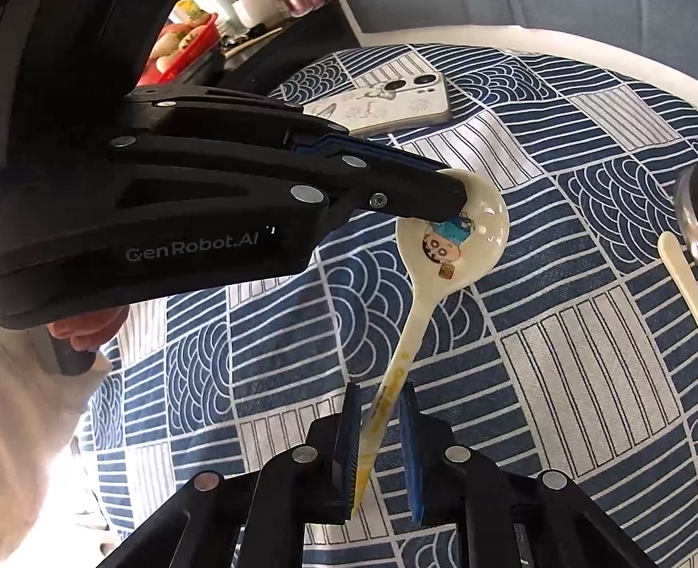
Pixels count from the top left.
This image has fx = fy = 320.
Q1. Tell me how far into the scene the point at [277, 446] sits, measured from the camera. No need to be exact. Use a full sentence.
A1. From where the picture was taken, the point at [277, 446] is about 0.15 m away.

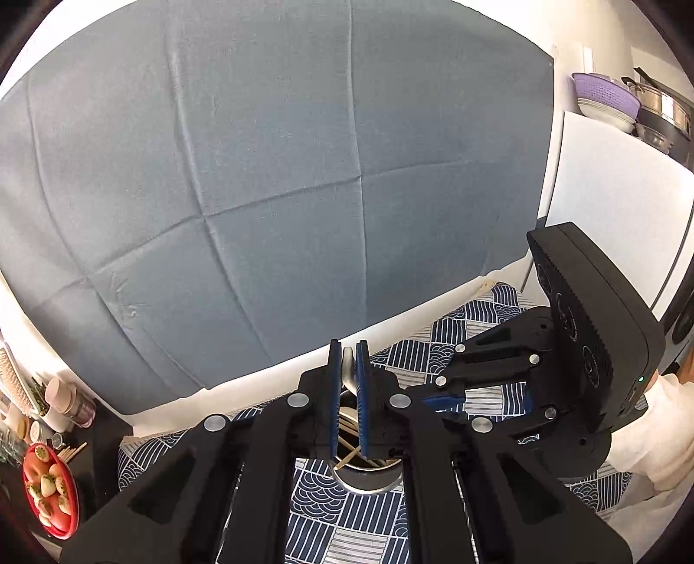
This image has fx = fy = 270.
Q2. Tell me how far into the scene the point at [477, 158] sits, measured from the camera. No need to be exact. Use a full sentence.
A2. From where the picture was taken, the point at [477, 158] is about 0.41 m away.

